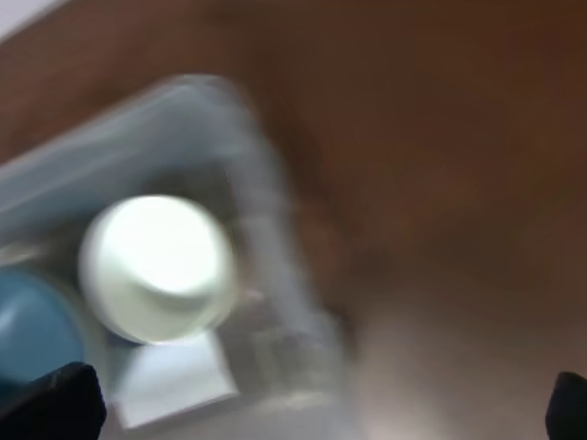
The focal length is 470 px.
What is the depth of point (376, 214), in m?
0.406
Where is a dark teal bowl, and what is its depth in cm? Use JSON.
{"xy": [0, 337], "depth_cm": 43.6}
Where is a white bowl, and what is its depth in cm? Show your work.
Pixel: (157, 265)
Opposite edges: (80, 281), (232, 256)
Apparent size = sqrt((232 - 80)^2 + (281 - 256)^2) = 154 px
True size: about 12.6 cm
Depth = focal length * true size / apparent size = 470 * 12.6 / 154 = 38.5 cm
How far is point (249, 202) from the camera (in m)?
0.425
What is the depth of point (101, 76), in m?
0.452
